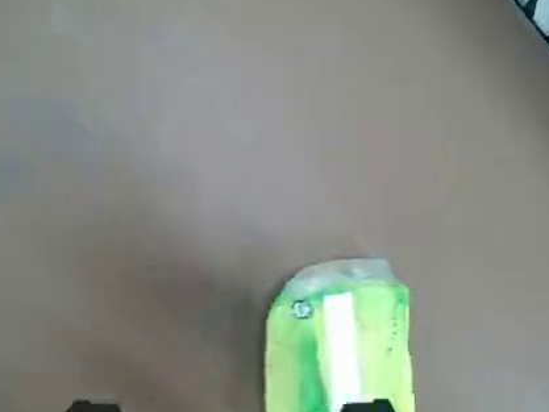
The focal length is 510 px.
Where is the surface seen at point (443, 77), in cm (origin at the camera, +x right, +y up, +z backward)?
(12.6, 9.6, -39.4)

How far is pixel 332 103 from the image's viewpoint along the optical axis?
381mm

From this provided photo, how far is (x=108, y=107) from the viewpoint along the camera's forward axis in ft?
1.171

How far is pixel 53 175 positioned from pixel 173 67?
0.112 meters

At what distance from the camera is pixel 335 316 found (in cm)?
33.1

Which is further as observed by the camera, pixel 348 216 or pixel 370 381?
pixel 348 216

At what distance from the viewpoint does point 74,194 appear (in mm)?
356

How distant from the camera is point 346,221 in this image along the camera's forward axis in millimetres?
387

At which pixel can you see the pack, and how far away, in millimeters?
(340,362), 334 millimeters

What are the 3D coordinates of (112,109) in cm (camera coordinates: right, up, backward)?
(-11.2, 6.6, -35.8)

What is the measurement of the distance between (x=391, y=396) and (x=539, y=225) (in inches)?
7.33

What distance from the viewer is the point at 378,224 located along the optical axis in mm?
391

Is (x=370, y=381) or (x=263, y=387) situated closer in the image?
(x=370, y=381)

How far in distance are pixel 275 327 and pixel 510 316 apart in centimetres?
20.2

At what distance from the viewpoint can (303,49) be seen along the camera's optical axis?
37.6cm

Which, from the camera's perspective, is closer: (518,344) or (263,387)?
(263,387)

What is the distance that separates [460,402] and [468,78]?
0.849 ft

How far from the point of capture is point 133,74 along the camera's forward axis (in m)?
0.359
